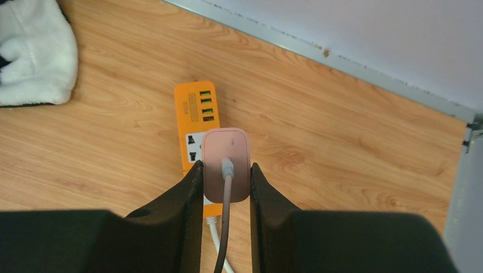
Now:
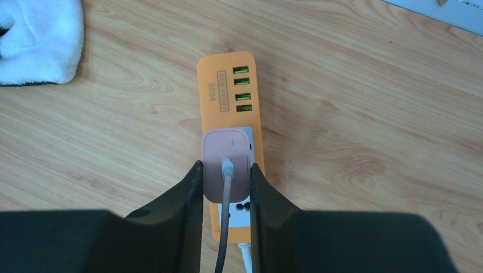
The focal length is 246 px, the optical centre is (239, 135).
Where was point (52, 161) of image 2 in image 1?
[41, 170]
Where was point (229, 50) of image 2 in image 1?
[195, 81]
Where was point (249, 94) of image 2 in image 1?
[211, 109]
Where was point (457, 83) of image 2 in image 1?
[339, 102]
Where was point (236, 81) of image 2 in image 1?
[202, 100]
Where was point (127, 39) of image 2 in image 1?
[115, 72]
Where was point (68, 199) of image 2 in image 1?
[55, 204]
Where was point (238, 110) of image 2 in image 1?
[204, 120]
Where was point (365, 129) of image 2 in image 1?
[289, 133]
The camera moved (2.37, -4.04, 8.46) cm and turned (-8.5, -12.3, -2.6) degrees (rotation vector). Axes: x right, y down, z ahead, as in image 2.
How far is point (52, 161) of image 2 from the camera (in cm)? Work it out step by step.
In image 1: (41, 170)
Lens distortion: small
With the camera's turn undone = (41, 170) rotated by (8.5, 12.3, 2.6) degrees = (117, 124)
Disparity in x = 117 - 52 = 65 px
Pixels from centre = 117 - 239 = -122 px
Depth = (focal length * move right - pixels from centre * move ahead) / disparity = (246 * 2.37 - (-122) * 8.46) / 65 = (583.02 - (-1032.12)) / 65 = 1615.14 / 65 = 24.8 cm
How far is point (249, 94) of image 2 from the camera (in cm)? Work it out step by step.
In image 1: (211, 109)
Lens distortion: small
With the camera's turn undone = (211, 109) rotated by (8.5, 12.3, 2.6) degrees = (266, 71)
Disparity in y = 71 - 94 = -23 px
Pixels from centre = 71 - 135 = -64 px
Depth = (focal length * move down - pixels from centre * move ahead) / disparity = (246 * (-4.04) - (-64) * 8.46) / (-23) = (-993.84 - (-541.44)) / (-23) = -452.4 / (-23) = 19.7 cm
